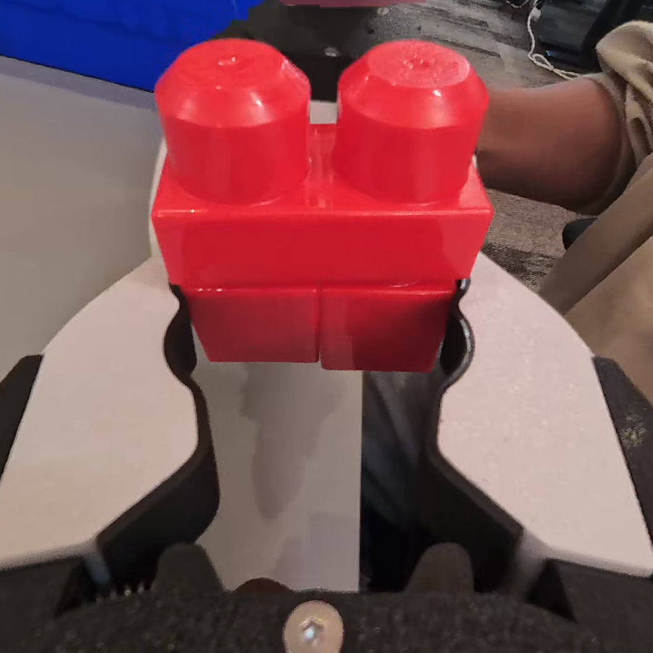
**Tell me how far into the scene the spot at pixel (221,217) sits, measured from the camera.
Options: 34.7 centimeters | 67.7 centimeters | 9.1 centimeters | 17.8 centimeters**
9.1 centimeters

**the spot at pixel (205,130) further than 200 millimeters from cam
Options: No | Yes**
No

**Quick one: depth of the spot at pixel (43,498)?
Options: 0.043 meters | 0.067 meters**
0.067 meters

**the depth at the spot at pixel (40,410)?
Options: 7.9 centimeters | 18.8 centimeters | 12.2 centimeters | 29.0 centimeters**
7.9 centimeters

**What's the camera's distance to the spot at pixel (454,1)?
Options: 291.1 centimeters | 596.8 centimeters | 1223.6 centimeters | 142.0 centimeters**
291.1 centimeters

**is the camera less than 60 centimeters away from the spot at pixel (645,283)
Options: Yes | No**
Yes

